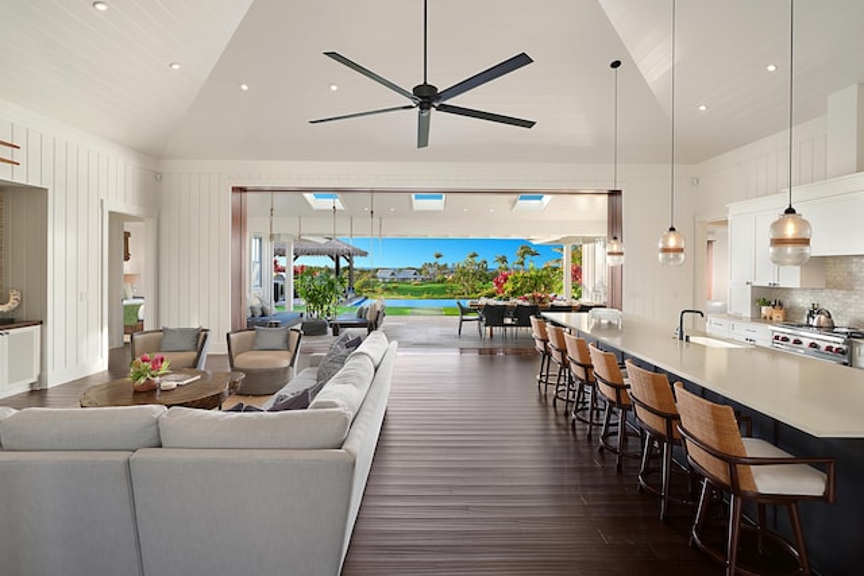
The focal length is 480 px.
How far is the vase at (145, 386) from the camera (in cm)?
391.4
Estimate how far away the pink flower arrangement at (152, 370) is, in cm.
390.0
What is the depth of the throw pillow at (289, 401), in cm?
273.8
